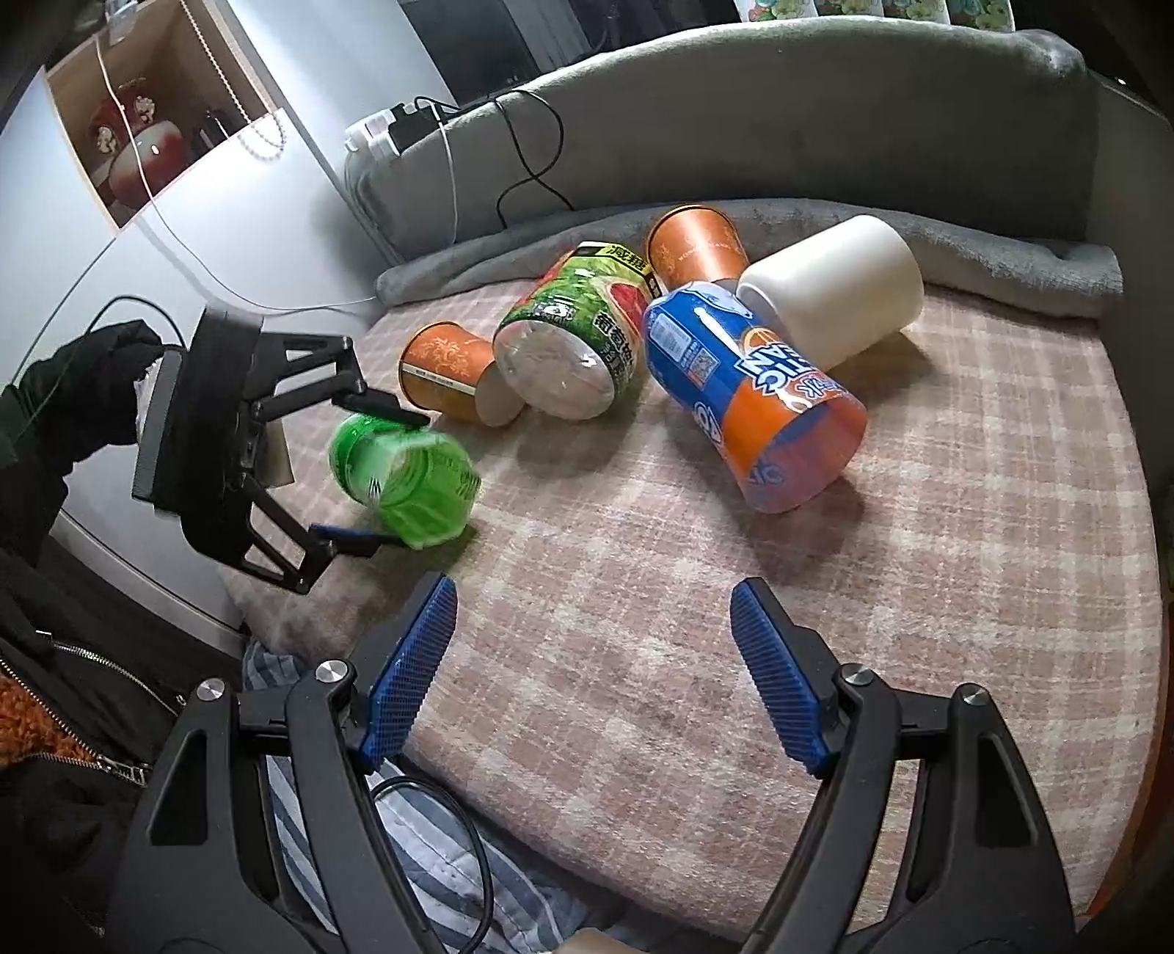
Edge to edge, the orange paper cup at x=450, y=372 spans 5.7 centimeters.
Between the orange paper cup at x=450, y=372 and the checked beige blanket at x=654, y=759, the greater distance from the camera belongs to the orange paper cup.
